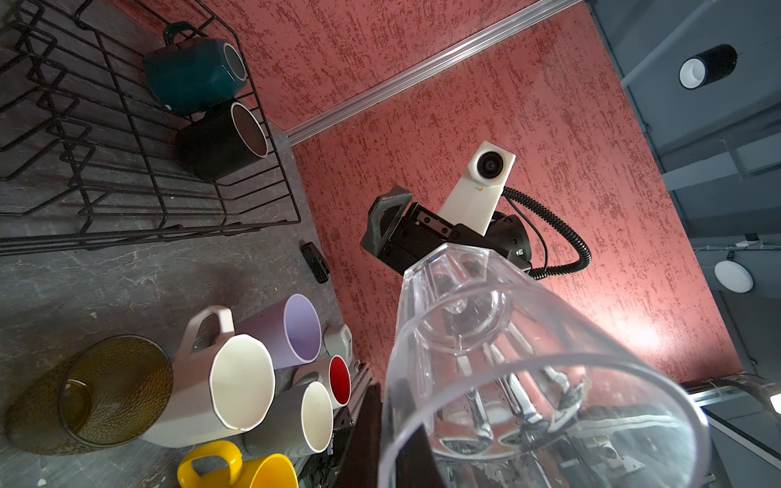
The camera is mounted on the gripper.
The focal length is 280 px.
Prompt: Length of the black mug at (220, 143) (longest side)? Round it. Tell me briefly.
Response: close to 13cm

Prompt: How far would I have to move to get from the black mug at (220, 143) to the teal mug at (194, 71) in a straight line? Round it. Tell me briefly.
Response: I get 10cm.

